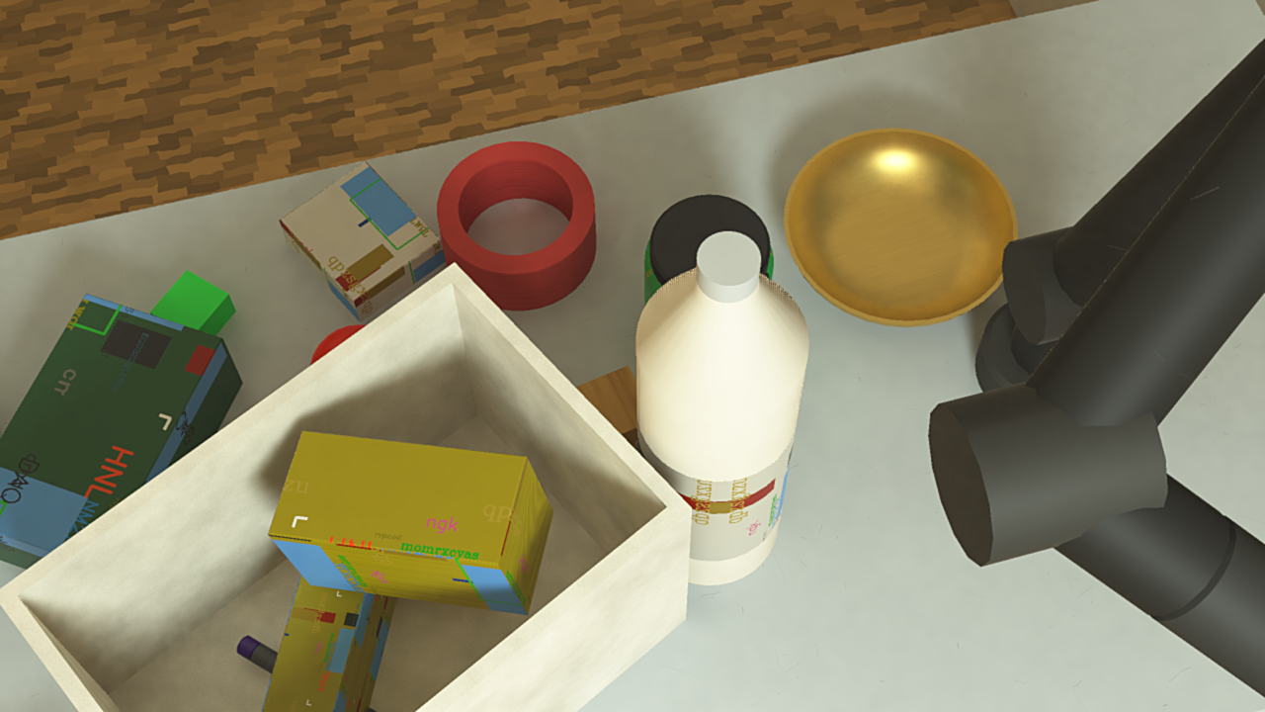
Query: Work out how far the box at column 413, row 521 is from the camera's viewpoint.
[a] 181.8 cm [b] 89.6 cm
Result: [b] 89.6 cm
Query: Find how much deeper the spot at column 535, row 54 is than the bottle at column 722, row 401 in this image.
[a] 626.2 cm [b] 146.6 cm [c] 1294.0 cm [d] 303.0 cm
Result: [b] 146.6 cm
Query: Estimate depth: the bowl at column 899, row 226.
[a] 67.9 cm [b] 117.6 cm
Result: [b] 117.6 cm
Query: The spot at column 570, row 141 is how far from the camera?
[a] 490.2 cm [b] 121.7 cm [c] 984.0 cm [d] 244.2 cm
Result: [b] 121.7 cm
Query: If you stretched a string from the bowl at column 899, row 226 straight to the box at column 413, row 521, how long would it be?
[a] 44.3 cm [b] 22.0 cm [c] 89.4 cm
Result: [a] 44.3 cm
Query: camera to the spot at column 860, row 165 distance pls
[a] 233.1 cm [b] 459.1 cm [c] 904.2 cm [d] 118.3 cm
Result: [d] 118.3 cm
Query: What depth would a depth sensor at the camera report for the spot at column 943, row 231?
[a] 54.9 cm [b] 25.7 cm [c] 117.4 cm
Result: [c] 117.4 cm
